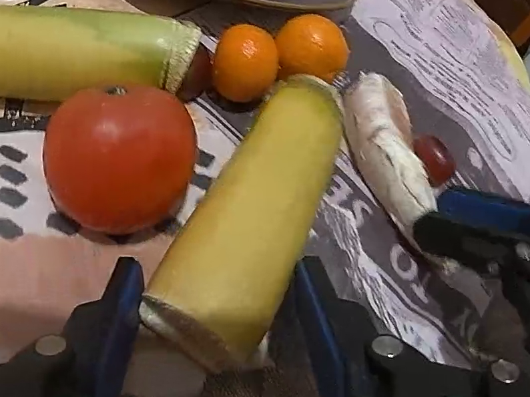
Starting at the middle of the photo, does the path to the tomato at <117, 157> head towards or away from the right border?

away from

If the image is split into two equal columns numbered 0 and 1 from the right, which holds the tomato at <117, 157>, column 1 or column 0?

column 1

